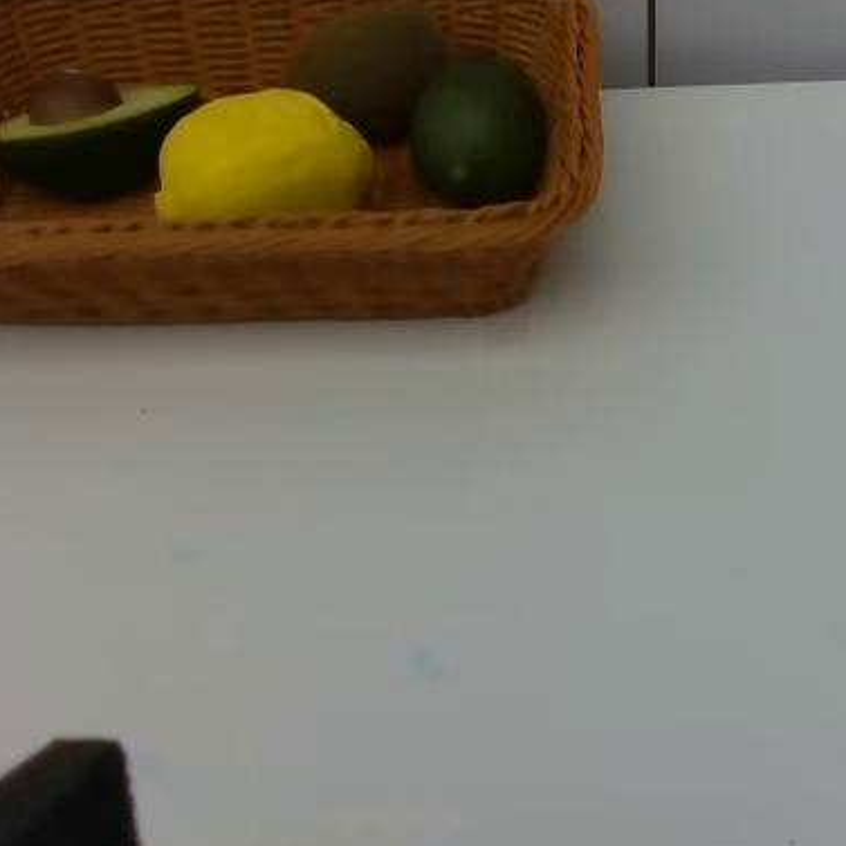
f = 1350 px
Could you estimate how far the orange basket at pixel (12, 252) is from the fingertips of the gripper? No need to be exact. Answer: 45 centimetres
